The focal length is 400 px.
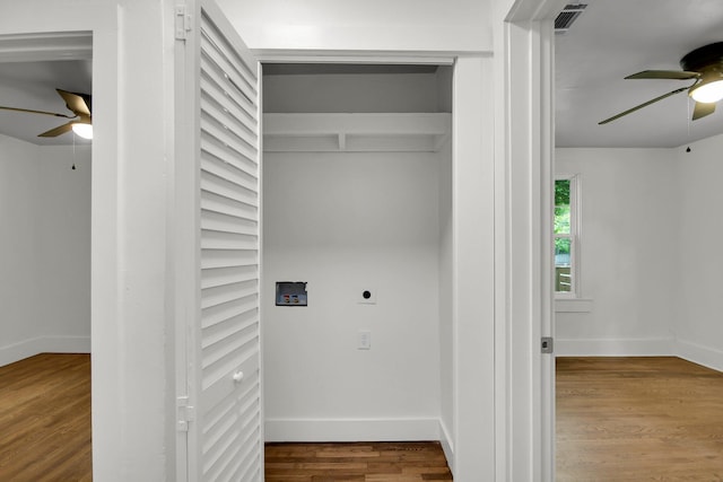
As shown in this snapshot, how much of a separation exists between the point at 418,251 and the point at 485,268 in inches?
40.0

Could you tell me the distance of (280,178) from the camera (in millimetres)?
2529

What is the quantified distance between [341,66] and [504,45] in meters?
1.33

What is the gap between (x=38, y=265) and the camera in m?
3.48

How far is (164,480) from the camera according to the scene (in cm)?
104

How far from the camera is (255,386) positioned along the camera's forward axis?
1503mm

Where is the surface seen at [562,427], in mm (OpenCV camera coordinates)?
(1412, 1312, 2783)

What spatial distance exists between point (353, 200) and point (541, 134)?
134 cm

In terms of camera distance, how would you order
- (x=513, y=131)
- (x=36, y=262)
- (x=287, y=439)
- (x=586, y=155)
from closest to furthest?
(x=513, y=131)
(x=287, y=439)
(x=36, y=262)
(x=586, y=155)

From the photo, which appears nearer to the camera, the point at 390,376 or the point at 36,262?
the point at 390,376

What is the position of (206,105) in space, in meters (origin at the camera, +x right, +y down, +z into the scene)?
(-0.44, -0.39, 1.13)

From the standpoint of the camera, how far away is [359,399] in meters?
2.52

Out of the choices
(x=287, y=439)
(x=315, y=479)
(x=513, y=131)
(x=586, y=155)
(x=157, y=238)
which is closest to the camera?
(x=157, y=238)

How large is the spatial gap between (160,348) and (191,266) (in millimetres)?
234

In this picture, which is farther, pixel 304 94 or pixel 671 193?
pixel 671 193

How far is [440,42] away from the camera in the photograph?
60.8 inches

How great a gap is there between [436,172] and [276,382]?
1.68 meters

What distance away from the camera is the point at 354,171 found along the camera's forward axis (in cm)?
253

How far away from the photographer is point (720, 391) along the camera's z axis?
3.54m

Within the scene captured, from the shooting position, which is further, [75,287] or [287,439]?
[75,287]

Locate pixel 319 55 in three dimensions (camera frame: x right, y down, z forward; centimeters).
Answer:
(-17, -73, 155)

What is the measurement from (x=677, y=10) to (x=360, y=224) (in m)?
1.94

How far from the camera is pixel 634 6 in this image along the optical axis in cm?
186
